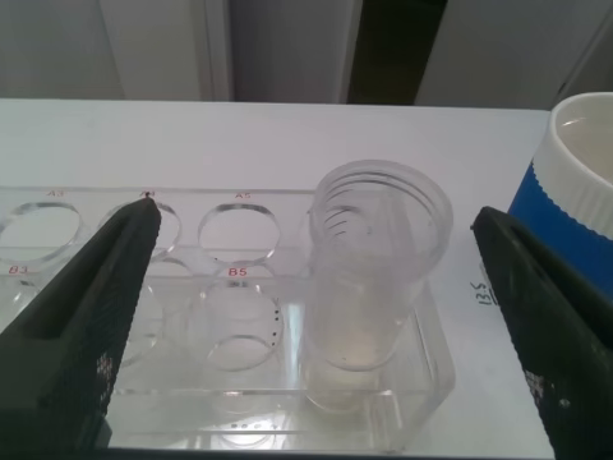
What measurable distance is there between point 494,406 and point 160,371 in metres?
0.142

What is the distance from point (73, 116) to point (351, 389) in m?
0.266

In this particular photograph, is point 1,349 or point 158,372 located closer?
point 1,349

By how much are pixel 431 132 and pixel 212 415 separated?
0.798 ft

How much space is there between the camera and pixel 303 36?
908 millimetres

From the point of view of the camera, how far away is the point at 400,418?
6.86 inches

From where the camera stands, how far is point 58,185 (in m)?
0.241

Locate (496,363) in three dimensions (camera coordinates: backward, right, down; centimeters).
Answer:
(-19.7, 8.8, 6.2)

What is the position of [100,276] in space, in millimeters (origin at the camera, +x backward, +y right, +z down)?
(-86, -44, 10)

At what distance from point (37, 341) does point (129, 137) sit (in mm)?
230

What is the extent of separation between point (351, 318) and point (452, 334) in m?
0.112

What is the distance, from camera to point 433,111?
328 mm

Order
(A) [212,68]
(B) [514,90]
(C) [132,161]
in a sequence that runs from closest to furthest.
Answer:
(C) [132,161]
(A) [212,68]
(B) [514,90]

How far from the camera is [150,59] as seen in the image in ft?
2.867

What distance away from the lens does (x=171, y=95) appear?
0.889 metres

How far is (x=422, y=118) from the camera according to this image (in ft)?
1.049

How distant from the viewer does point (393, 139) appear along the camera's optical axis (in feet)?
0.980

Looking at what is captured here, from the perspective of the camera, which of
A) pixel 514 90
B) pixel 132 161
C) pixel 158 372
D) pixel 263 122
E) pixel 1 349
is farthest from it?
pixel 514 90

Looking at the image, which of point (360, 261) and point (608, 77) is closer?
point (360, 261)

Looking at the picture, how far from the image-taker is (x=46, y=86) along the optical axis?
1.042 meters

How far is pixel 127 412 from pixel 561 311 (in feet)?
0.503

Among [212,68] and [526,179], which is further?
[212,68]

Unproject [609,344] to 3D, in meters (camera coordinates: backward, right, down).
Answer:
(-0.083, 0.059, 0.022)
